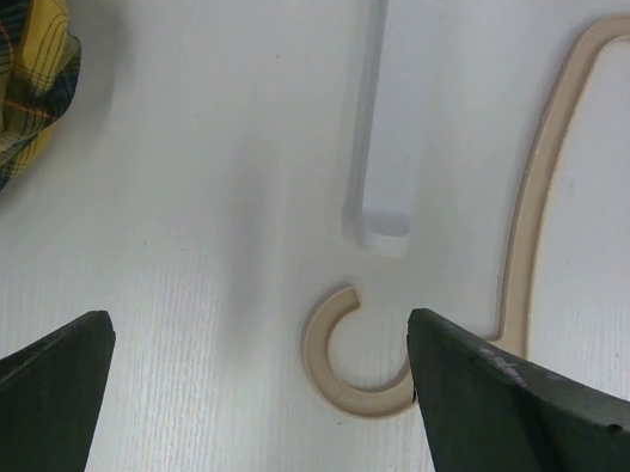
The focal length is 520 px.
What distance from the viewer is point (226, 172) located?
31.1 cm

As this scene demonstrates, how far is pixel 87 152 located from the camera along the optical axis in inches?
12.00

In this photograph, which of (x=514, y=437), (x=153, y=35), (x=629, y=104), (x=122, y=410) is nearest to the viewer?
(x=514, y=437)

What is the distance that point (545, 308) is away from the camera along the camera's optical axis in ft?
1.045

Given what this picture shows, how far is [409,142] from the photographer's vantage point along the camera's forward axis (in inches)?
11.97

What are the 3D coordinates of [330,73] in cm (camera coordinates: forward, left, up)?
(32.3, -0.8, 10.0)

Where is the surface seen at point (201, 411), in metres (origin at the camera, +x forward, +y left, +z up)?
(0.295, 0.067, -0.103)

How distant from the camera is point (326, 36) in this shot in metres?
0.326

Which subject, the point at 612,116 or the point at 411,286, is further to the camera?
the point at 612,116

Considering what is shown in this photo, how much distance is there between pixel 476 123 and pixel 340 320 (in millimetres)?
146

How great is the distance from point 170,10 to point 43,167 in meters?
0.125

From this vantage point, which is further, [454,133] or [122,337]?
[454,133]

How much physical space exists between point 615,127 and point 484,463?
298 millimetres

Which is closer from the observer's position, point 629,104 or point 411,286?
point 411,286

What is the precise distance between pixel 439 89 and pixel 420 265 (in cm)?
10.9

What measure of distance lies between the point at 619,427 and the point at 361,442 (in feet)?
0.819

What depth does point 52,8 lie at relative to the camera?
0.235 metres

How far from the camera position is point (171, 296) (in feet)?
0.985

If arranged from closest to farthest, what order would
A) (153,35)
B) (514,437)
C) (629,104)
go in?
(514,437), (153,35), (629,104)

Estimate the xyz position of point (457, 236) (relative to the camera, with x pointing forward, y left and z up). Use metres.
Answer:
(0.319, -0.084, 0.000)

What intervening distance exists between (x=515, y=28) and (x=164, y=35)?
0.715ft

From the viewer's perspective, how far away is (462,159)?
325 mm

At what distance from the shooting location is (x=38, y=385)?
94 mm
